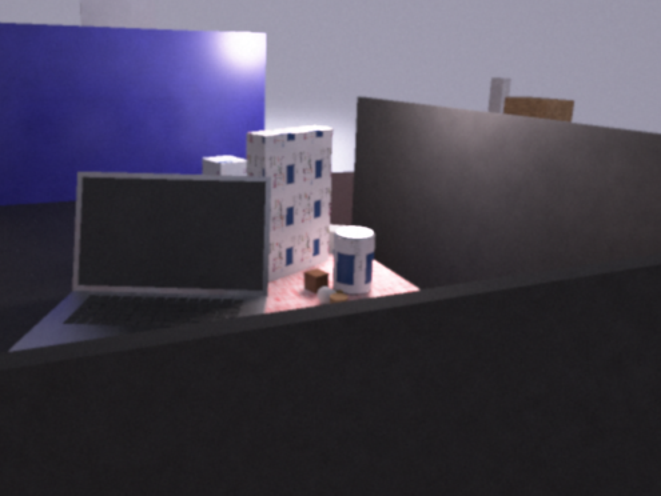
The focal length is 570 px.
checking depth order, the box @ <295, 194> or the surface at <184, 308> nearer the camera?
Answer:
The surface at <184, 308>.
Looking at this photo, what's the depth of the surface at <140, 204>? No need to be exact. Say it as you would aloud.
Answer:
Thirty-nine inches.
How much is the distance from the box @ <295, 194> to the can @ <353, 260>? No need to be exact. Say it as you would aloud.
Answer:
Seven inches.
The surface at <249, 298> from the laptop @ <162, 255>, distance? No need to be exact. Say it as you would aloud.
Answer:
Seven inches.
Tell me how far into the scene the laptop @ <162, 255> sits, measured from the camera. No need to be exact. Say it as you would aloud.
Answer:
Thirty-nine inches.
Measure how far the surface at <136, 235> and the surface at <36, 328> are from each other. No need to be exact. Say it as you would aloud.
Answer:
Nine inches.
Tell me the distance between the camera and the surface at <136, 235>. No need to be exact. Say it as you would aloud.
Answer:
Thirty-nine inches.
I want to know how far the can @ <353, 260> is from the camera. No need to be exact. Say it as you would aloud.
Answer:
Forty inches.
